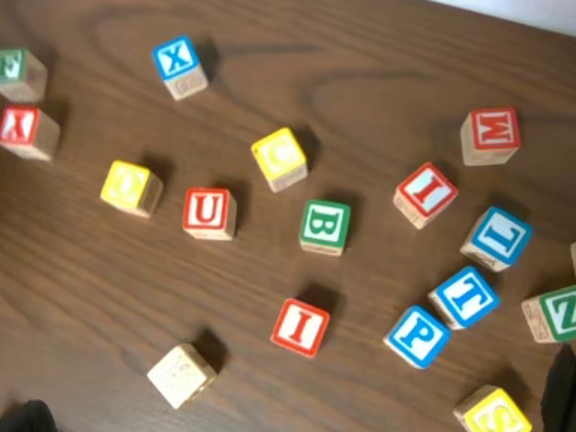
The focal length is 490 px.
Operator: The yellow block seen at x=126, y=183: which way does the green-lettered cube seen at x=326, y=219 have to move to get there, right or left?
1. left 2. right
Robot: 1
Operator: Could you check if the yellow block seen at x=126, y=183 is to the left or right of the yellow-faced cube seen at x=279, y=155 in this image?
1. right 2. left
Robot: 2
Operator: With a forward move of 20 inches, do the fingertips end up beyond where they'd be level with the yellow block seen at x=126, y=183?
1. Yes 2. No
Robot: 1
